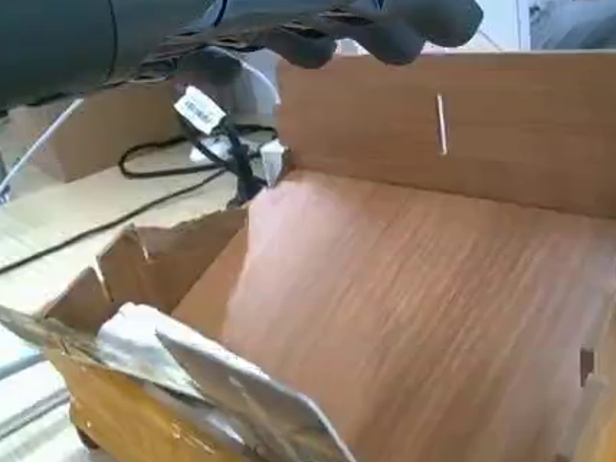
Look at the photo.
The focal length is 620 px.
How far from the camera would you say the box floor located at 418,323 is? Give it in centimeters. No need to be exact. Measured from the camera, the box floor located at 418,323 is 23 centimeters away.
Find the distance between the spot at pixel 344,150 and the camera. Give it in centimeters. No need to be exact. The spot at pixel 344,150 has a depth from the camera of 29 centimeters.
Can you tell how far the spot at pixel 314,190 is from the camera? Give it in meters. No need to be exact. The spot at pixel 314,190 has a depth from the camera of 0.30 meters.
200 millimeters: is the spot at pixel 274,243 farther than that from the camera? Yes
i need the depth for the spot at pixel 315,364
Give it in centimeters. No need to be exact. The spot at pixel 315,364 is at a depth of 23 centimeters.
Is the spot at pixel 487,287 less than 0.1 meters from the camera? No
